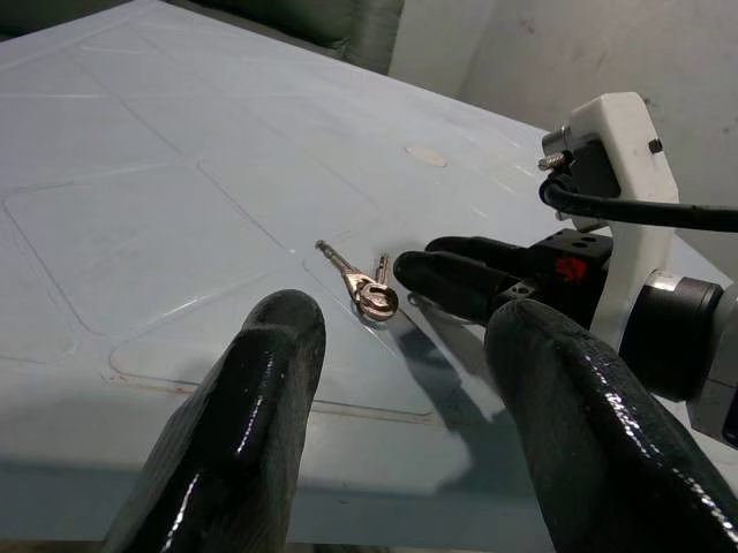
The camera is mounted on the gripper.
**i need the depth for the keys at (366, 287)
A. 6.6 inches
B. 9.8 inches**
B.

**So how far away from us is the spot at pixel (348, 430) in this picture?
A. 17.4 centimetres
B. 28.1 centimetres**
A.

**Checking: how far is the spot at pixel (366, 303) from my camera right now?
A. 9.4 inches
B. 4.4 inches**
A.

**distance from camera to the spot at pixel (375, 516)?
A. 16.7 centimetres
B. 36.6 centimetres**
A.

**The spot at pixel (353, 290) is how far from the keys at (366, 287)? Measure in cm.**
0.7 centimetres

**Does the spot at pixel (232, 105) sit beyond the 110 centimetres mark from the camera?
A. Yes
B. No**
B.

